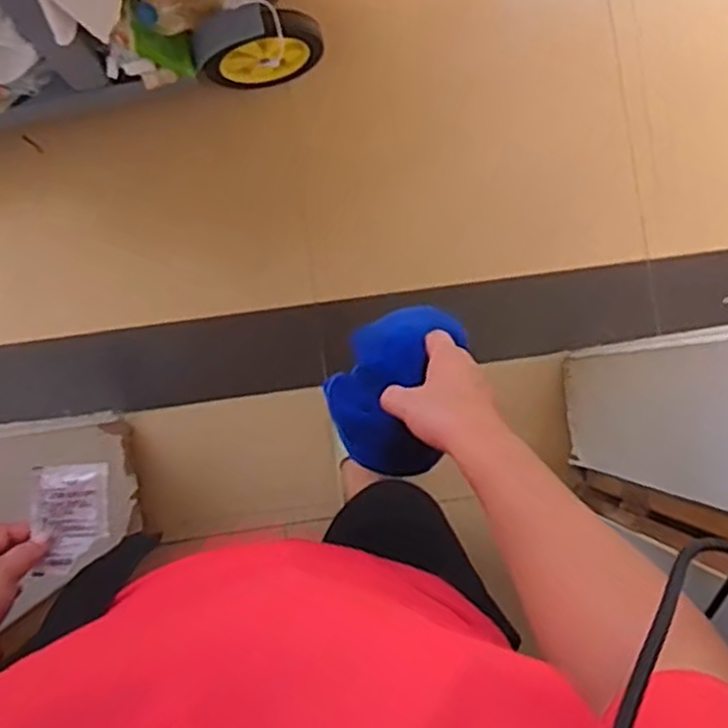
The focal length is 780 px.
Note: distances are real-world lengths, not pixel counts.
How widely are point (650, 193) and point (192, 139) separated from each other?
0.802 m

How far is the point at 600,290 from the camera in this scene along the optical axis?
1.391 metres

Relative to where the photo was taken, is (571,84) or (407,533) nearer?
(407,533)

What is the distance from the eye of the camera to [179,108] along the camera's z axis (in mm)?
1291

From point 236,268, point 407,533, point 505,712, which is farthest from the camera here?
point 236,268

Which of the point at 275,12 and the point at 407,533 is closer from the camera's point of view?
the point at 407,533

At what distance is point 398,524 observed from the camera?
0.931 m

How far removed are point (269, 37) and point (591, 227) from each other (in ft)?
2.124

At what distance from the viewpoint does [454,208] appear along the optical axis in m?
1.466

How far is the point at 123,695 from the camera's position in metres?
0.282

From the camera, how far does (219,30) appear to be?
3.652ft

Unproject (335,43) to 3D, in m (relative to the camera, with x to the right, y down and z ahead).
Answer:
(-0.049, -0.546, 1.331)

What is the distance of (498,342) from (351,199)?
0.388 m

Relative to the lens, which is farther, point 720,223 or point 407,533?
point 720,223

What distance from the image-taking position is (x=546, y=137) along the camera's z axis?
1.404 m

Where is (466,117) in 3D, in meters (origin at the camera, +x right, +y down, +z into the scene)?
(0.185, -0.446, 1.412)

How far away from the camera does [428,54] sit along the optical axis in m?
1.370

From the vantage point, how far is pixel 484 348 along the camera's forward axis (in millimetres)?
1484

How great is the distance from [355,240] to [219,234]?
259 millimetres

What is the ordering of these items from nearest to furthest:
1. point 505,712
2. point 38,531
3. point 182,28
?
point 505,712, point 38,531, point 182,28

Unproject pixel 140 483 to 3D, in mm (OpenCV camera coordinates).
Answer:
(-363, 194, 1269)

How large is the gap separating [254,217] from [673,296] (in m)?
0.763

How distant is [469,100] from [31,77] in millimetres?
727
